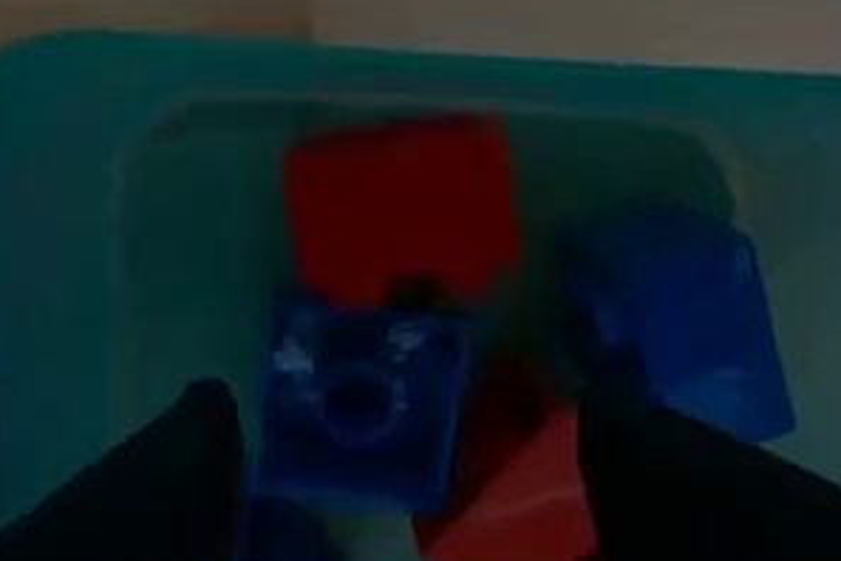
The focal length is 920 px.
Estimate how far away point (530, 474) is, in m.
0.136
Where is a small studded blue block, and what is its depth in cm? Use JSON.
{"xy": [363, 398], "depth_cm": 14.2}
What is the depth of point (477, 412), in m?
0.149
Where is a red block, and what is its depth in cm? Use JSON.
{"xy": [397, 202], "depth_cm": 13.1}
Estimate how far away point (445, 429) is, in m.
0.140
